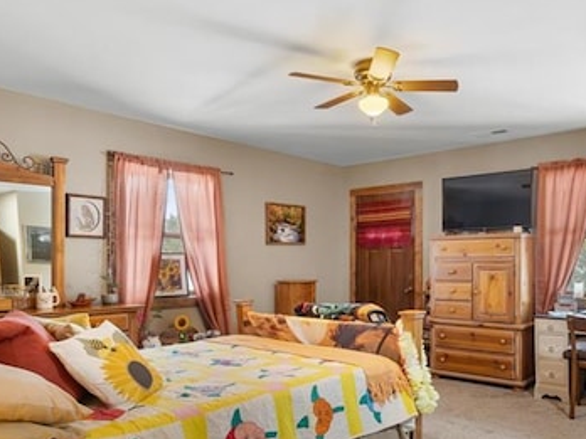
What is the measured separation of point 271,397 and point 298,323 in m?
1.18

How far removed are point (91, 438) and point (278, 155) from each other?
15.9 feet

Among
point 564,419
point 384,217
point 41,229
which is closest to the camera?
point 564,419

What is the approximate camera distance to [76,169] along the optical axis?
15.7 feet

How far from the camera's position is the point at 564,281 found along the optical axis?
4.65 meters

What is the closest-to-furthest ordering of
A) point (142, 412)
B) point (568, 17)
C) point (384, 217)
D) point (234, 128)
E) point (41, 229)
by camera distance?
point (142, 412), point (568, 17), point (41, 229), point (234, 128), point (384, 217)

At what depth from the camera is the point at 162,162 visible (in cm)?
521

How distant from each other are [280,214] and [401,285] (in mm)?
1767

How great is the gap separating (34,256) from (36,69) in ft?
4.74

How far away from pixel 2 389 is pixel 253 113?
11.4ft

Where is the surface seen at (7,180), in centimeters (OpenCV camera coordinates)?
(-215, -27, 438)

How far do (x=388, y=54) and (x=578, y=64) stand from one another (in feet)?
4.71

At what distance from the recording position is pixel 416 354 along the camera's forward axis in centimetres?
297

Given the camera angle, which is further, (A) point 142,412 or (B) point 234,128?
(B) point 234,128

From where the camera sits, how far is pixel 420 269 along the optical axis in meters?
6.04

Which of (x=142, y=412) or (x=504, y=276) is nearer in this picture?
(x=142, y=412)

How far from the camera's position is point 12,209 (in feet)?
14.5

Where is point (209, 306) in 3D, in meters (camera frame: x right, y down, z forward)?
(-0.83, 0.93, 5.36)

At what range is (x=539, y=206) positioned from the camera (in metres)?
4.92

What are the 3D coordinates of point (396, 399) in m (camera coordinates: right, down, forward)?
(0.59, 1.03, 2.72)

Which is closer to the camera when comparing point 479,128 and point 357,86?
point 357,86

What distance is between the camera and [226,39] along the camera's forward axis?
329 cm

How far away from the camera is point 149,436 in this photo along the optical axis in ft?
6.10
